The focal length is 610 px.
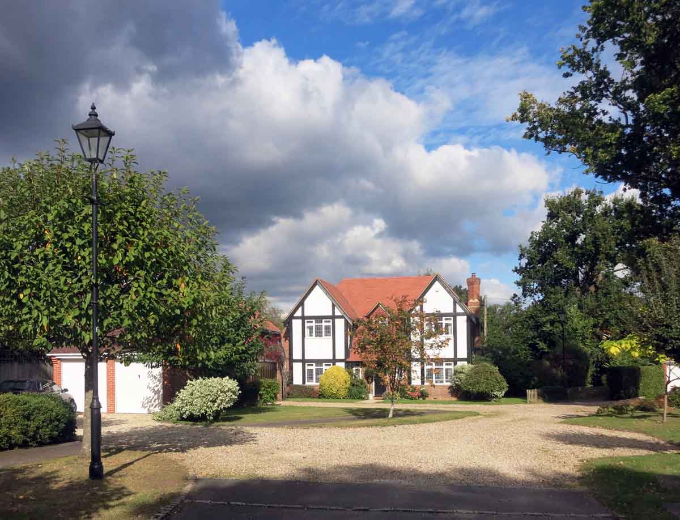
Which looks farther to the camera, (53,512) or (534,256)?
(534,256)

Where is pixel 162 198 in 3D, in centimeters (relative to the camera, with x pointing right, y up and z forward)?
(-373, 129, 1278)

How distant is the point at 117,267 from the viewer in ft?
37.9

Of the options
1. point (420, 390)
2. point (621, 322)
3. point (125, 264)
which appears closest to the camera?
point (125, 264)

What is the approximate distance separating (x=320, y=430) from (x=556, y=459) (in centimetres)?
836

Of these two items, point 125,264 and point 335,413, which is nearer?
point 125,264

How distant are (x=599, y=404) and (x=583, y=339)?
6.85 meters

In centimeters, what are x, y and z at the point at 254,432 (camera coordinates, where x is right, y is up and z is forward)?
(-269, -545, 1922)

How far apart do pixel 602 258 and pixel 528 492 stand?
33854 mm

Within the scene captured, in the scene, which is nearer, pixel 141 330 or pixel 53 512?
pixel 53 512

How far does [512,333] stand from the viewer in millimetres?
42844

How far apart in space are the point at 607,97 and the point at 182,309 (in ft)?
66.0

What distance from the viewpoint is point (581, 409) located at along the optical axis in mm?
31219

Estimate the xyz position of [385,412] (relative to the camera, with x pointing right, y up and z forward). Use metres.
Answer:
(2.09, -7.08, 28.23)

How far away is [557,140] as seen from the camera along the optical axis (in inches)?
996

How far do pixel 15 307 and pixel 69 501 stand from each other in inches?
151

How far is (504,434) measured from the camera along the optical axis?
1917 centimetres

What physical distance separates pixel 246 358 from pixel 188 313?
14.8m

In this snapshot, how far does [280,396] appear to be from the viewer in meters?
38.1

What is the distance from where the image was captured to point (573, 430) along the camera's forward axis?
2020 cm

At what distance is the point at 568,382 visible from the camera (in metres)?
39.8

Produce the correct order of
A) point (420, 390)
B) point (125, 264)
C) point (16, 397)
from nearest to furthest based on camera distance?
1. point (125, 264)
2. point (16, 397)
3. point (420, 390)

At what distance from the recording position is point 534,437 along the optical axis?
18234 mm
